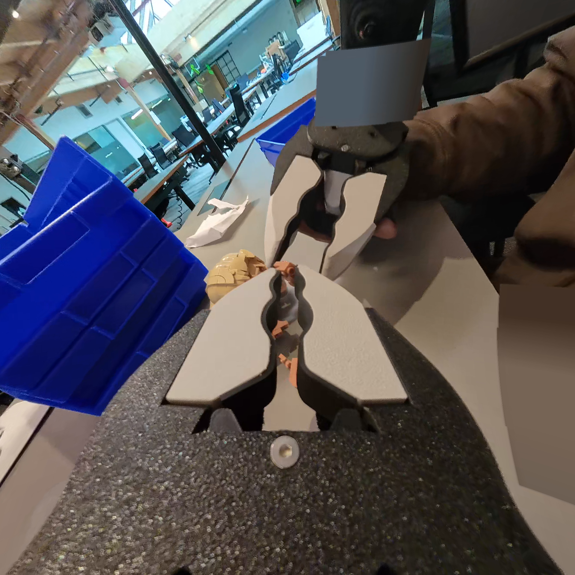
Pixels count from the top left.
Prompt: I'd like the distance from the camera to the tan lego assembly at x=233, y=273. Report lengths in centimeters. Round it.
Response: Approximately 22 centimeters.

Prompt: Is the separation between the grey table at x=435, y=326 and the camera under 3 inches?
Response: No.

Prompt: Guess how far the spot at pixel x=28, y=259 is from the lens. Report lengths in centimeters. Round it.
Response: That's 20 centimeters.

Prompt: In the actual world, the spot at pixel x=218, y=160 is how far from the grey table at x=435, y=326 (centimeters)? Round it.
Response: About 154 centimeters.

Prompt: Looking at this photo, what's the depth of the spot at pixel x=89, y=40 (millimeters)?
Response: Estimated at 4242 millimeters.

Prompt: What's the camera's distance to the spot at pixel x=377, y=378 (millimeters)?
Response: Close to 68 millimeters.

